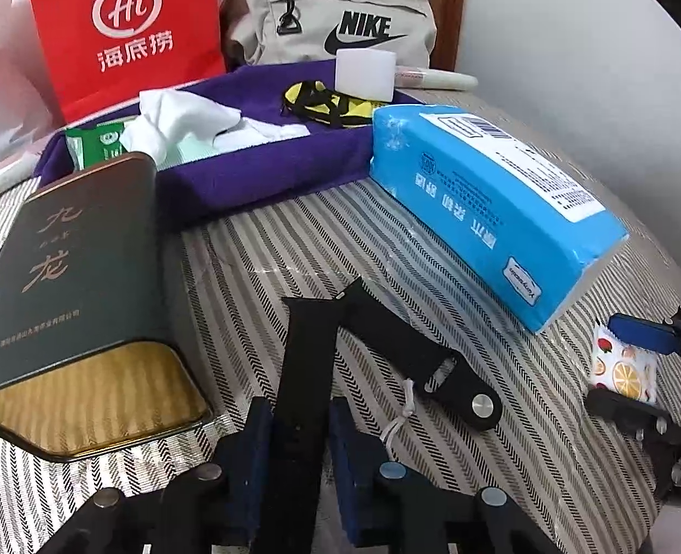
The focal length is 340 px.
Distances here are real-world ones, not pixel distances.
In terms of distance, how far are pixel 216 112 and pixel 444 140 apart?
7.03 inches

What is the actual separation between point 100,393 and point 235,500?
49 millimetres

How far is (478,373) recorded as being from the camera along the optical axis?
140 mm

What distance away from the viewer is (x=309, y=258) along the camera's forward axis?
0.178 m

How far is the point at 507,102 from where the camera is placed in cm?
57.1

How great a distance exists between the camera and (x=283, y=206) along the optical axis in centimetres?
20.9

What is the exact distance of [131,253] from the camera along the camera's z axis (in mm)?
85

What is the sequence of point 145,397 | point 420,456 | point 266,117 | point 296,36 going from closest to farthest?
point 145,397, point 420,456, point 266,117, point 296,36

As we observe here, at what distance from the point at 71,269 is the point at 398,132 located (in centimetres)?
18.0

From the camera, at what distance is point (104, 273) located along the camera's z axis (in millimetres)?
78

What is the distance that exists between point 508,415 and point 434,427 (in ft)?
0.126

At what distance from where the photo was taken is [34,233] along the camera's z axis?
0.091 m

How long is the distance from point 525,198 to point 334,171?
12.5 cm

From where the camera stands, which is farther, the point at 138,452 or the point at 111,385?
the point at 138,452

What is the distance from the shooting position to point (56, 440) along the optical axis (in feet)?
0.247

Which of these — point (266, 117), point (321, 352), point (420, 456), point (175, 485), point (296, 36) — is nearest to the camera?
point (175, 485)

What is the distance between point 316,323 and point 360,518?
9.1 centimetres

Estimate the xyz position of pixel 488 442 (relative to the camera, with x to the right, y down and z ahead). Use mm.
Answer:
(64, 66, 118)

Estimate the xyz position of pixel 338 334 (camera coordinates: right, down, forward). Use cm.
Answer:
(-0.1, 2.5, 14.6)

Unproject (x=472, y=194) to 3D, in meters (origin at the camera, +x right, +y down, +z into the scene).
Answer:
(0.068, -0.043, 0.159)

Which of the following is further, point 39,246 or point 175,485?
point 39,246

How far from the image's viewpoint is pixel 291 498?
0.311ft

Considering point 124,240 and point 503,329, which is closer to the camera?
point 124,240
